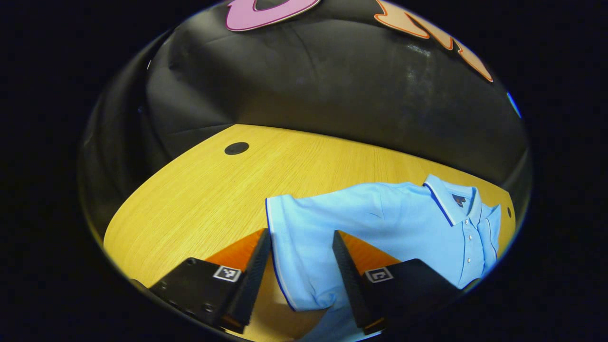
**Distance from camera to the surface at (286,175): does it exceed 500 millimeters? Return a boolean.**
False

**What's the additional depth of the surface at (223,105) compared with the surface at (293,98)?**
62 millimeters.

**Tell me if the surface at (414,185) is beyond 340 millimeters from the camera. Return a boolean.**
False

**Checking: how far is the surface at (394,173) from my camera right now?**
208 millimeters.

**Estimate the distance between the camera and the surface at (363,184).**
184 millimeters.

**Is the surface at (376,78) less than 91 millimeters out from the lens? Return a boolean.**
False

